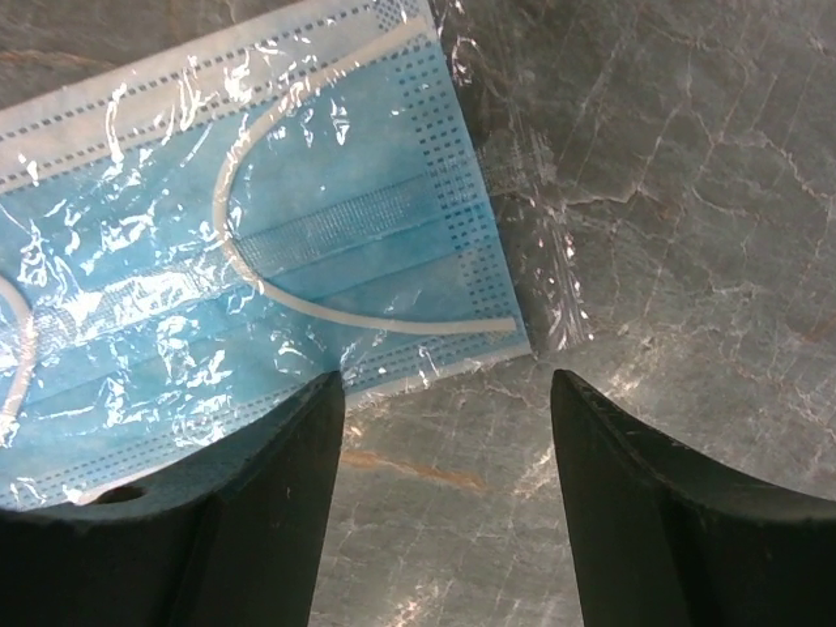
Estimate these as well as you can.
Input: Along the gripper's forward direction, how far do the fingertips have left to the light-blue paper mask at (200, 231)?
Output: 17 millimetres
Input: Looking at the gripper, is the light-blue paper mask at (200, 231) off to its left or its right?
1. left
2. right
Output: 1
